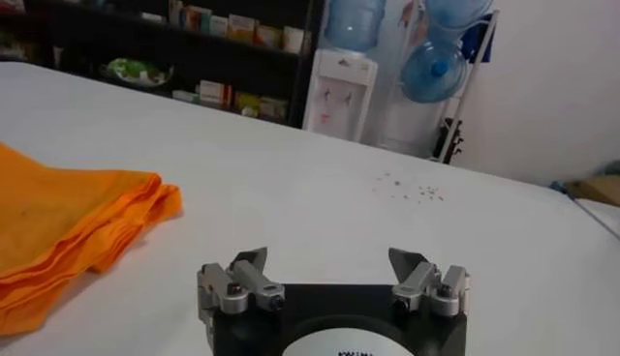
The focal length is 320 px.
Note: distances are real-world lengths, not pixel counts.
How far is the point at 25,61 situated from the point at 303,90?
5.565ft

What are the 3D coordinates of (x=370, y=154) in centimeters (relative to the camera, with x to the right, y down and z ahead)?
(10.9, -4.8, 60.9)

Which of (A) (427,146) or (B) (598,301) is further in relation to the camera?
(A) (427,146)

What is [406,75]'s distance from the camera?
148.3cm

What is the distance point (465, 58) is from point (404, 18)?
0.334 metres

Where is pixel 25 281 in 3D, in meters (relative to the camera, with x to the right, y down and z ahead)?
(-0.195, 0.069, 0.213)

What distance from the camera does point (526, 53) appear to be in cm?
166.2

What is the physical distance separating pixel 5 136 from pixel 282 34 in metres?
1.502

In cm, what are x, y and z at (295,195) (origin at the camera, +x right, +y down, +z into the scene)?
(-2.3, 2.2, 41.6)

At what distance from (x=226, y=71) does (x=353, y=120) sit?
0.863 m

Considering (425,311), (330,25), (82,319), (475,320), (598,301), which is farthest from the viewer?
(330,25)

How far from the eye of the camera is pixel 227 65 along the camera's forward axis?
6.182 ft

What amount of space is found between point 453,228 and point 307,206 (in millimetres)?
195

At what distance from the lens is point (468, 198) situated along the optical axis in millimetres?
508

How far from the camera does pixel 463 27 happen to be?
1332mm

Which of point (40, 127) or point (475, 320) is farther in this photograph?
point (40, 127)

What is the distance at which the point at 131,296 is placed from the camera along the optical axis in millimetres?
236

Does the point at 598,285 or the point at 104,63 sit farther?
the point at 104,63

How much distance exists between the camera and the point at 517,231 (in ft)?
1.451

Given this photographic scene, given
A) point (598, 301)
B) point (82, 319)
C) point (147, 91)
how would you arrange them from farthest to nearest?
1. point (147, 91)
2. point (598, 301)
3. point (82, 319)

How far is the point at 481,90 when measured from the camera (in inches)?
69.75

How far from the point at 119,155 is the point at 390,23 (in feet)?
5.282

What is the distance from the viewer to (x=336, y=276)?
0.296 meters
